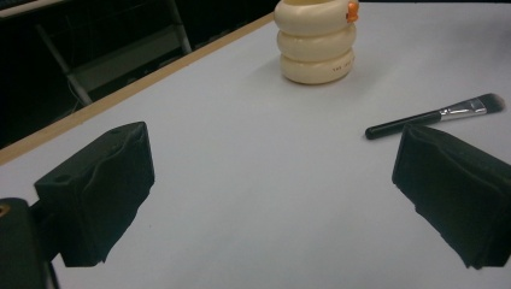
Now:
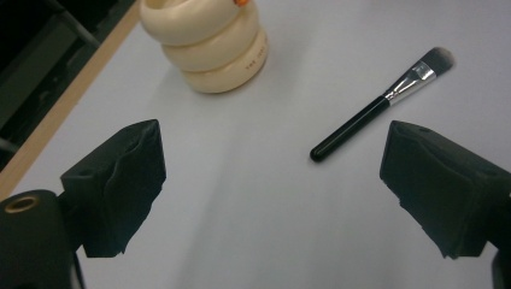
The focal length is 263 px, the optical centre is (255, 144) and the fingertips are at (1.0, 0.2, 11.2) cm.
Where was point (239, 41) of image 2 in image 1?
[334, 48]
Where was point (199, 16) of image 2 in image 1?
[316, 17]
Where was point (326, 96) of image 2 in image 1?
[389, 104]
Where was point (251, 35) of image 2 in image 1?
[344, 49]
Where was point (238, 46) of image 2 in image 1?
[332, 51]
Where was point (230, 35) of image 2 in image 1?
[331, 41]
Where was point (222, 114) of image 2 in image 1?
[300, 97]
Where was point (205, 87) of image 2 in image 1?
[295, 75]
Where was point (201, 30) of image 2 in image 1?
[313, 28]
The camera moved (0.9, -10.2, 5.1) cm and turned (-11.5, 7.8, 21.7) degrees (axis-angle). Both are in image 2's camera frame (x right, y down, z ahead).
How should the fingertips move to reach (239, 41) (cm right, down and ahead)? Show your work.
Same point in image 1: (334, 48)
Lens distortion: small
Corrected for the turn = (334, 48) rotated by (11.5, -7.8, -21.7) degrees = (249, -32)
Disparity in y = -32 - 41 = -73 px
Pixels from centre = -32 - 144 = -176 px
Depth = (focal length * move down - pixels from centre * move ahead) / disparity = (263 * (-10.2) - (-176) * 5.1) / (-73) = (-2682.6 - (-897.6)) / (-73) = -1785 / (-73) = 24.5 cm
Right of the camera = (x - centre x) * depth / focal length = (239 - 255) * 24.5 / 263 = -1.5 cm
Down from the camera = (y - centre y) * depth / focal length = (41 - 144) * 24.5 / 263 = -9.6 cm
From the fingertips = (right, down, depth) - fingertips = (-1.5, -9.6, 24.5) - (1.0, 0.2, 11.2) = (-2.5, -9.8, 13.3) cm
Would closing now pinch that exact spot? no
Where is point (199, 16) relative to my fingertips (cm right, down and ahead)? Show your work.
Same point in image 1: (316, 17)
Lens distortion: small
Corrected for the turn = (316, 17) rotated by (11.5, -7.8, -21.7) degrees = (218, -62)
Disparity in y = -62 - 16 = -78 px
Pixels from centre = -62 - 144 = -206 px
Depth = (focal length * move down - pixels from centre * move ahead) / disparity = (263 * (-10.2) - (-206) * 5.1) / (-78) = (-2682.6 - (-1050.6)) / (-78) = -1632 / (-78) = 20.9 cm
Right of the camera = (x - centre x) * depth / focal length = (199 - 255) * 20.9 / 263 = -4.5 cm
Down from the camera = (y - centre y) * depth / focal length = (16 - 144) * 20.9 / 263 = -10.2 cm
From the fingertips = (right, down, depth) - fingertips = (-4.5, -10.2, 20.9) - (1.0, 0.2, 11.2) = (-5.5, -10.4, 9.7) cm
Would closing now pinch that exact spot? no
